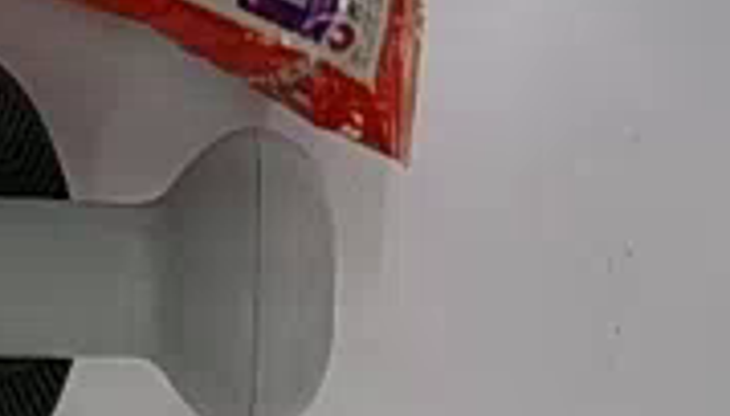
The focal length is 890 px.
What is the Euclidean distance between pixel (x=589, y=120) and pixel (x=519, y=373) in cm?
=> 11.9 cm.
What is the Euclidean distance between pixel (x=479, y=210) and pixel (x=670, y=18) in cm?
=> 15.9 cm.
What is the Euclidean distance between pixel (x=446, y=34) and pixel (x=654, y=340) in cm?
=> 17.2 cm.
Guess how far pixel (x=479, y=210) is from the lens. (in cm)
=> 36.0 cm.
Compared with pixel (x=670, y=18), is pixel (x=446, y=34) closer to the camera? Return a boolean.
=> True
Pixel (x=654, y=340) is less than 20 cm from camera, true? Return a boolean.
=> False
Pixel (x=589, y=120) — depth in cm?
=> 40.0 cm.
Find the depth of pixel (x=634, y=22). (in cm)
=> 42.4 cm.
